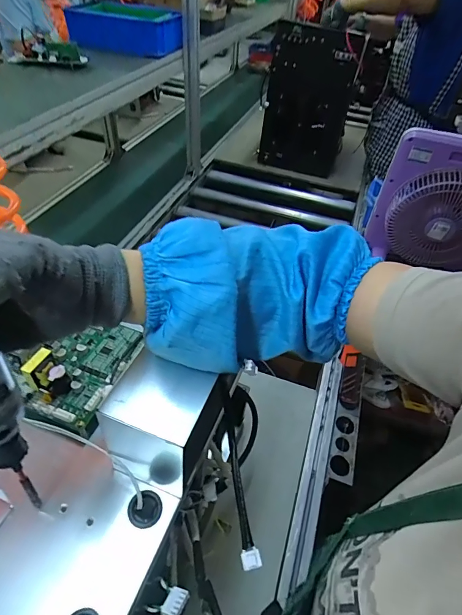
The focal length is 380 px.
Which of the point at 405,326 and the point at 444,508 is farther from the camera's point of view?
the point at 405,326

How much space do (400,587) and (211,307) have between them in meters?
0.187

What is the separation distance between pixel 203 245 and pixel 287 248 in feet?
0.261

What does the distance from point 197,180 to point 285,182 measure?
33.8 cm

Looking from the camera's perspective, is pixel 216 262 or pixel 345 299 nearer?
pixel 216 262

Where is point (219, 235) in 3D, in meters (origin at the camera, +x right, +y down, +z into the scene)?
(-0.008, -0.052, 0.275)

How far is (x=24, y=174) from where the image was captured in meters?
1.309

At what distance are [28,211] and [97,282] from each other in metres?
1.332

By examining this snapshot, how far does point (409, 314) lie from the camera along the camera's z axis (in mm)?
247

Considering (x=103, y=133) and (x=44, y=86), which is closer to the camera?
(x=44, y=86)

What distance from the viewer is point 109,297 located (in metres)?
0.255

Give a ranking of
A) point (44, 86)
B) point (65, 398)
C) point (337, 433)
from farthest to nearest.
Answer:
point (44, 86)
point (337, 433)
point (65, 398)

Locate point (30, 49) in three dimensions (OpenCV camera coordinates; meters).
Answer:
(-0.476, -0.614, 0.908)

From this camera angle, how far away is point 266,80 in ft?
4.275

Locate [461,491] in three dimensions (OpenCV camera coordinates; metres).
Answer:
(0.116, 0.093, 0.186)

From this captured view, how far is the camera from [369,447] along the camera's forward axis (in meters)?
1.236

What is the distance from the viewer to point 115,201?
1528 mm

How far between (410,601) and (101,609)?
0.376 metres

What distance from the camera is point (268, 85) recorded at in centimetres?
129.3

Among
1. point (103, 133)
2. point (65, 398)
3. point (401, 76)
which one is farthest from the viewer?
point (103, 133)

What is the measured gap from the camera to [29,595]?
40.1 cm

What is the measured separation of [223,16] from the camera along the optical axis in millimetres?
1381

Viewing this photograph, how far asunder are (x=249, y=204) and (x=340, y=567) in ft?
4.034
